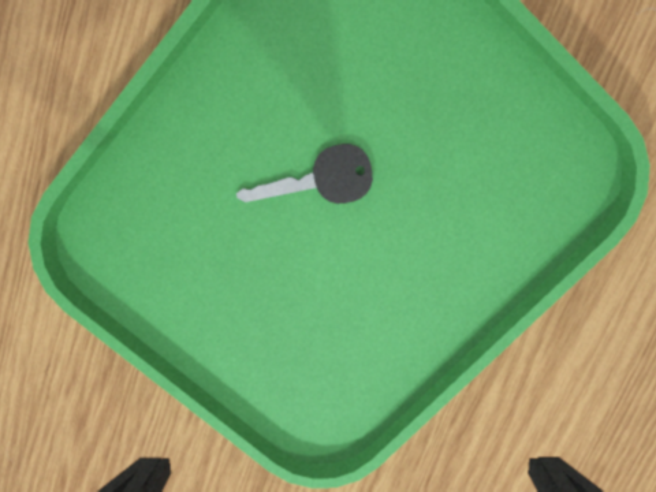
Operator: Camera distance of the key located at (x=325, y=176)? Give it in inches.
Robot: 8.5 inches.
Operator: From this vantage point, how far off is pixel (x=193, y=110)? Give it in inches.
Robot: 8.4 inches.
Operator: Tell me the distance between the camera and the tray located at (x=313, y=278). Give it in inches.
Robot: 9.0 inches.
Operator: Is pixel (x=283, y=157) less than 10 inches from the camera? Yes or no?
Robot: Yes.
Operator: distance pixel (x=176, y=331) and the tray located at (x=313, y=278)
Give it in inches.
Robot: 2.7 inches.
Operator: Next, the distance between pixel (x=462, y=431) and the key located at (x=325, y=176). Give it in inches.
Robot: 5.5 inches.
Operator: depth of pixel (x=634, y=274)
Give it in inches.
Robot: 8.9 inches.
